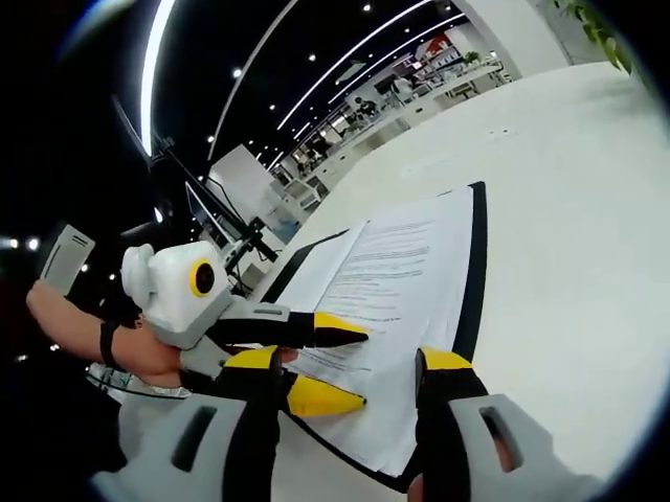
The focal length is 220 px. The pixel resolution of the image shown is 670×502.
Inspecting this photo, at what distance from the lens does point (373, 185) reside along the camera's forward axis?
554 millimetres

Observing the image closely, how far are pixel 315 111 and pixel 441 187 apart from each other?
19.521 ft

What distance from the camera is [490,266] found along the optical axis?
15.1cm

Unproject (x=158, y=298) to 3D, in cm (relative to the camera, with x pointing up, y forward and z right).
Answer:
(-2.9, 10.9, -12.6)

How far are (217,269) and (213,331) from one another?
5.2 cm

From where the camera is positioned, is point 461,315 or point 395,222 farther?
point 395,222

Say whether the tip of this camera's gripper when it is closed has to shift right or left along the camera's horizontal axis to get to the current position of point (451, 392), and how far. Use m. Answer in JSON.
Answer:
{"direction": "right", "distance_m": 0.033}

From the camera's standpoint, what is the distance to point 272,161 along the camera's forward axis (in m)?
5.017

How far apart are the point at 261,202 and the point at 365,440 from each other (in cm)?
451.7

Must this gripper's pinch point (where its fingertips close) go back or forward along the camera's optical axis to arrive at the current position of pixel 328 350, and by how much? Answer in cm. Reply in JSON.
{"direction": "forward", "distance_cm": 7.7}

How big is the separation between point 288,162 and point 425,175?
5331mm

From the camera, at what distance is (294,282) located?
42.9cm

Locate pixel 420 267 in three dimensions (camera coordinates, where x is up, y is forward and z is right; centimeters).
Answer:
(-1.0, 20.3, 7.3)

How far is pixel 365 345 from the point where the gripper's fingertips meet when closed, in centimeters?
5.5

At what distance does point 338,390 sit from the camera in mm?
126

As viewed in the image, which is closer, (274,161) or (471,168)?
(471,168)

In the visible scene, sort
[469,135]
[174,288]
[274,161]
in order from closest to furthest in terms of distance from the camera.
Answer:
[174,288]
[469,135]
[274,161]

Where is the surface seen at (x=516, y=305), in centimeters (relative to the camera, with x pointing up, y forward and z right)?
(-3.4, 11.3, 11.6)

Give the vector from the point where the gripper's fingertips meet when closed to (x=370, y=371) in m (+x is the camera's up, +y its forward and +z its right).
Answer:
(-0.026, 0.026, 0.016)

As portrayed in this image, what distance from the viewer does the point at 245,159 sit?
4238 millimetres

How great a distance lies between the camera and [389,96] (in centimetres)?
435.4

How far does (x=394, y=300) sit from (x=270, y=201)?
14.531ft

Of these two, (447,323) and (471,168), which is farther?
(471,168)

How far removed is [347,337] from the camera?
181 mm

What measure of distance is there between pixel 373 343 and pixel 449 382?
0.110 m

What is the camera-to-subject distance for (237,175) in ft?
13.234

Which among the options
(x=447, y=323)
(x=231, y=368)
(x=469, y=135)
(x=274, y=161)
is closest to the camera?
(x=231, y=368)
